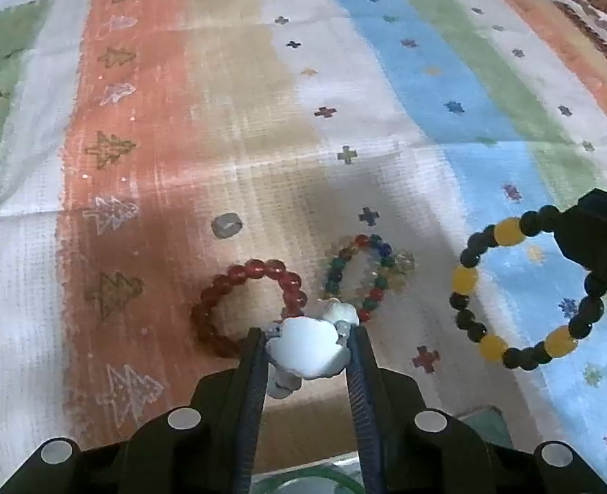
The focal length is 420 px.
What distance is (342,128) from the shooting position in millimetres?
353

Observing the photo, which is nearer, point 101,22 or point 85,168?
point 85,168

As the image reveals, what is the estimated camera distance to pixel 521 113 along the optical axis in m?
0.41

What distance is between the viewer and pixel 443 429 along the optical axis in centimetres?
7.3

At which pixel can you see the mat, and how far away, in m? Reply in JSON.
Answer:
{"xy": [176, 171], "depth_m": 0.311}

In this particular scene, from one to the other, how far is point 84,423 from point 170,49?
0.36 meters

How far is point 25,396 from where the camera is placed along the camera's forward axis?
20.8cm

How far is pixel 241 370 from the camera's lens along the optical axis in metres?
0.10

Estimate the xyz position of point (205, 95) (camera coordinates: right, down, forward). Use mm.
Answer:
(-88, -136, 357)

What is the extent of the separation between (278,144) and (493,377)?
0.24 metres

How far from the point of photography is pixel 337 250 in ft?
0.97

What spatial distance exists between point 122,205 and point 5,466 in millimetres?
202

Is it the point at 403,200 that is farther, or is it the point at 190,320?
the point at 403,200

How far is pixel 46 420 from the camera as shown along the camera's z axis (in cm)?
20.2

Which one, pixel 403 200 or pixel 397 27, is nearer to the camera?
pixel 403 200

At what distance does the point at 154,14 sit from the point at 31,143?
220 mm

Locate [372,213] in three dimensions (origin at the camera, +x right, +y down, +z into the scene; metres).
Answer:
(0.052, -0.026, 0.315)

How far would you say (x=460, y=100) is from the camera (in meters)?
0.40
